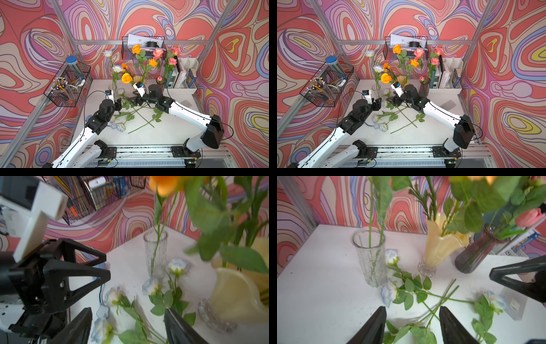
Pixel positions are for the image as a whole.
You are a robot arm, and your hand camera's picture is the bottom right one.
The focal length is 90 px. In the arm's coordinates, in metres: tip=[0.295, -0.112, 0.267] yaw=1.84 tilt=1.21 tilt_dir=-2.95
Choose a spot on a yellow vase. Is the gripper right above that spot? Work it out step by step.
Yellow vase: pixel (440, 248)
Where the gripper would land: (394, 335)
Offset right in the image ≈ 0.104 m
Offset up in the image ≈ 0.188 m
Image right, in the arm's axes = (cos(yaw), sin(yaw)) = (cos(1.84), sin(1.84)) = (-0.266, 0.964)
Image up, in the arm's axes = (-sin(yaw), cos(yaw)) = (-0.964, -0.266)
Move = offset right × image right + offset up × image up = 0.104 × (-0.266, 0.964) + 0.188 × (-0.964, -0.266) = (-0.209, 0.050) m
Target = tip + move = (0.295, -0.112) + (-0.209, 0.050) = (0.086, -0.062) m
Distance to move = √((-0.209)² + 0.050²) = 0.215 m
Lined up (within 0.02 m)? 0.215 ≥ 0.02, so no
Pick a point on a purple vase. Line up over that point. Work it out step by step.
Purple vase: pixel (472, 257)
Where the gripper would land: (394, 335)
Offset right in the image ≈ 0.314 m
Offset up in the image ≈ 0.265 m
Image right, in the arm's axes = (cos(yaw), sin(yaw)) = (cos(1.84), sin(1.84)) = (-0.266, 0.964)
Image up, in the arm's axes = (-sin(yaw), cos(yaw)) = (-0.964, -0.266)
Move = offset right × image right + offset up × image up = 0.314 × (-0.266, 0.964) + 0.265 × (-0.964, -0.266) = (-0.339, 0.232) m
Target = tip + move = (0.295, -0.112) + (-0.339, 0.232) = (-0.044, 0.120) m
Distance to move = √((-0.339)² + 0.232²) = 0.411 m
Lined up before the move (within 0.02 m)? 0.411 ≥ 0.02, so no
